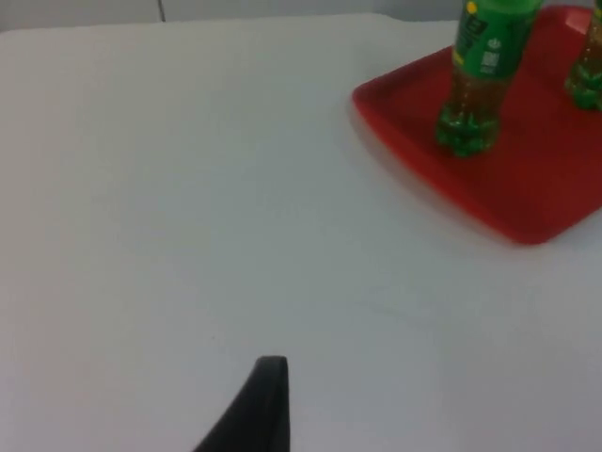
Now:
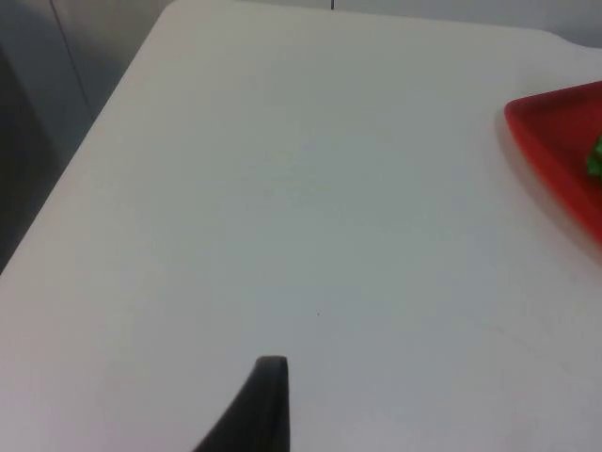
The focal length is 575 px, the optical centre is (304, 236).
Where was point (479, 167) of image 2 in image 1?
[339, 156]
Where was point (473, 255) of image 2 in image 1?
[350, 243]
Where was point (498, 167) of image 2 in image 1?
[356, 152]
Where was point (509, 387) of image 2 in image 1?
[406, 364]
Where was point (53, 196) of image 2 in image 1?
out of view
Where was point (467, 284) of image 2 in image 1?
[349, 273]
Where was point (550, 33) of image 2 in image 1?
[380, 14]
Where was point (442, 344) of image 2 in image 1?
[337, 337]
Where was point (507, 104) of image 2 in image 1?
[354, 91]
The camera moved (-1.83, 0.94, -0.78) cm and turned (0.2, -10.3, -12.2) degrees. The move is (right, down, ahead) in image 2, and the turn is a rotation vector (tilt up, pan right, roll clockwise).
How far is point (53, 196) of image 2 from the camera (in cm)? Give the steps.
In image 1: out of view, so can't triangulate
Depth ≈ 53.5 cm
